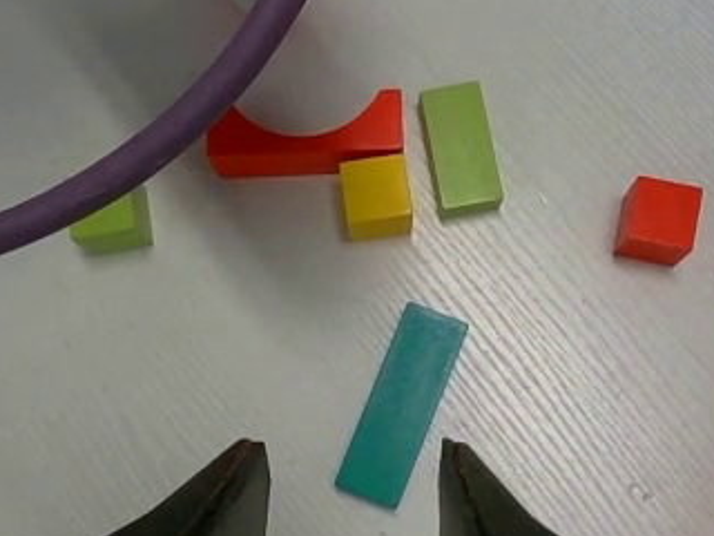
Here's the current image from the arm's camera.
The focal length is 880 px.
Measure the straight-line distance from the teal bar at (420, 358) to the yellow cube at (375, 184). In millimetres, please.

68 millimetres

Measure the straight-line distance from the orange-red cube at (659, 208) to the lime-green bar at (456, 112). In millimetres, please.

87 millimetres

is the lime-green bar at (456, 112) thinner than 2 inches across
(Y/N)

Y

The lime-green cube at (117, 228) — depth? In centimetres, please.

32.9 centimetres

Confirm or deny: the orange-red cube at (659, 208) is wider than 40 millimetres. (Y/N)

N

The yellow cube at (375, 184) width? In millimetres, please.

24 millimetres

